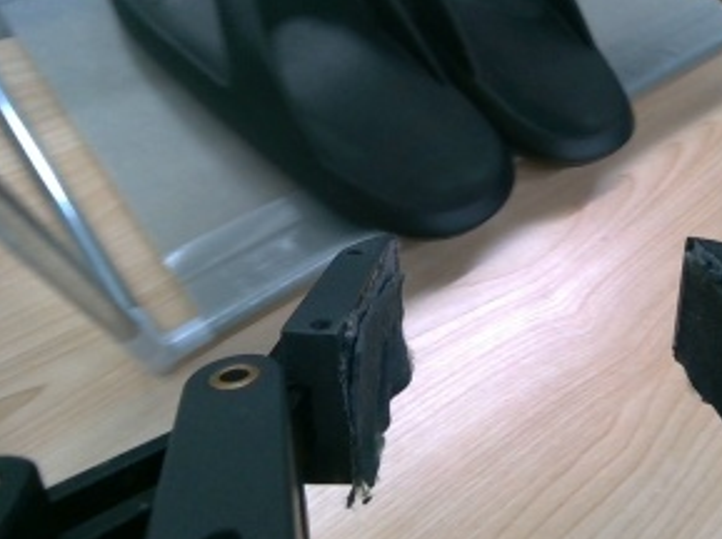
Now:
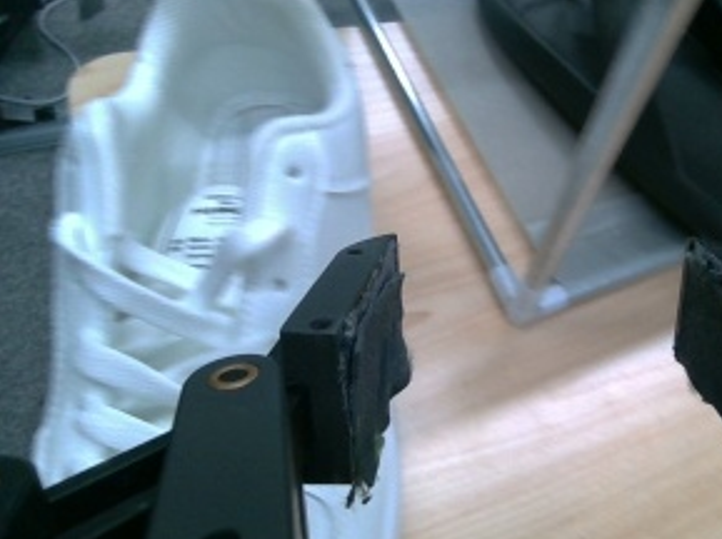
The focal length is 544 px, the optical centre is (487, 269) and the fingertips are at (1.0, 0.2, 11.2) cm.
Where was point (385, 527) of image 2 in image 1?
out of view
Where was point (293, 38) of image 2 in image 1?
out of view
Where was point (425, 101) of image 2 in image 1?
[45, 130]
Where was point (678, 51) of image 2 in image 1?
[337, 19]
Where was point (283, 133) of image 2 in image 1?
out of view
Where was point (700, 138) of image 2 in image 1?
[353, 115]
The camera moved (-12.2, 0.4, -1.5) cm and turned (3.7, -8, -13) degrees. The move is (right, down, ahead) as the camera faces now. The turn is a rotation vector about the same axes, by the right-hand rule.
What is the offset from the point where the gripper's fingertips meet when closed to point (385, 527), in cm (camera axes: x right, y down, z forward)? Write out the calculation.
In image 1: out of view, so can't triangulate
Depth by eye ≈ 19.1 cm
Right of the camera = (x - centre x) · depth / focal length = (385 - 487) · 19.1 / 544 = -3.6 cm
Down from the camera = (y - centre y) · depth / focal length = (527 - 269) · 19.1 / 544 = 9.1 cm
From the fingertips = (right, down, depth) - fingertips = (-3.6, 9.1, 19.1) - (1.0, 0.2, 11.2) = (-4.6, 8.9, 7.9) cm
Would the fingertips close on that exact spot? no
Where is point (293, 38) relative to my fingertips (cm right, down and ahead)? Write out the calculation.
In image 1: out of view, so can't triangulate
Depth by eye ≈ 21.9 cm
Right of the camera = (x - centre x) · depth / focal length = (293 - 487) · 21.9 / 544 = -7.8 cm
Down from the camera = (y - centre y) · depth / focal length = (38 - 269) · 21.9 / 544 = -9.3 cm
From the fingertips = (right, down, depth) - fingertips = (-7.8, -9.3, 21.9) - (1.0, 0.2, 11.2) = (-8.8, -9.5, 10.7) cm
Would the fingertips close on that exact spot? no
